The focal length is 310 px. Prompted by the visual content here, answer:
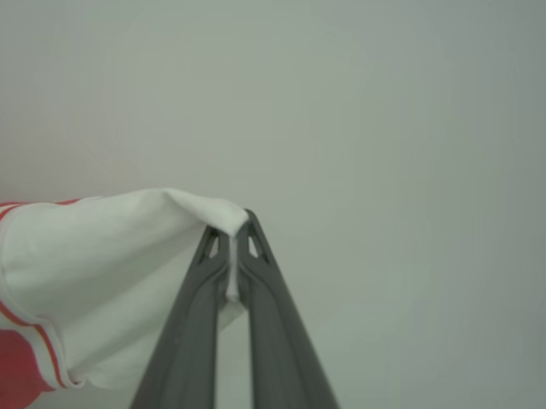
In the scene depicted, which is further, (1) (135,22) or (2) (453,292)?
(2) (453,292)

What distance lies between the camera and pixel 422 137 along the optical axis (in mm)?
295

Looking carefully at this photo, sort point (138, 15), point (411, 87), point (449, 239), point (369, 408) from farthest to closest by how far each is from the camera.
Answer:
point (369, 408), point (449, 239), point (411, 87), point (138, 15)

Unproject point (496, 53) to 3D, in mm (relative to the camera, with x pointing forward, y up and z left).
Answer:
(271, 127, -187)

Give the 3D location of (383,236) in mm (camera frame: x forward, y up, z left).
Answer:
(327, -33, -111)

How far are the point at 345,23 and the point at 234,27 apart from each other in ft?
0.301

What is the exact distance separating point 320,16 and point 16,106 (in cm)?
27.7

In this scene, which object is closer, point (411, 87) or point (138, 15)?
point (138, 15)

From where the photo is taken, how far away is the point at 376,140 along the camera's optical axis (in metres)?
0.293

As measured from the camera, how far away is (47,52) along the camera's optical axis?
23.2 centimetres

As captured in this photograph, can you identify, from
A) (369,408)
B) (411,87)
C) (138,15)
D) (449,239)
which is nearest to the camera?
(138,15)

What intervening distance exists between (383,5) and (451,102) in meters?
0.103

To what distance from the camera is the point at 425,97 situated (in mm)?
282

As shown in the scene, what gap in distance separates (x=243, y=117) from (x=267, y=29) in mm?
74

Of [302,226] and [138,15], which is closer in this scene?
[138,15]

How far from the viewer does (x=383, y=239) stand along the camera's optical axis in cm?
32.8

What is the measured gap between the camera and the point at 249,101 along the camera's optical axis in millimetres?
269

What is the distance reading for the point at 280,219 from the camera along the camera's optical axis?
12.17 inches

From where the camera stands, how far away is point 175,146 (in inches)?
10.74

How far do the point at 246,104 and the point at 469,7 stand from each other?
0.195 meters

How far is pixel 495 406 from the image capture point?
430mm

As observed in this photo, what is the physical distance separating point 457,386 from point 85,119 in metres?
0.530

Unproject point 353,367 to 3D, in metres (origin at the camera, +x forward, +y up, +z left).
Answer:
(0.378, -0.197, -0.096)
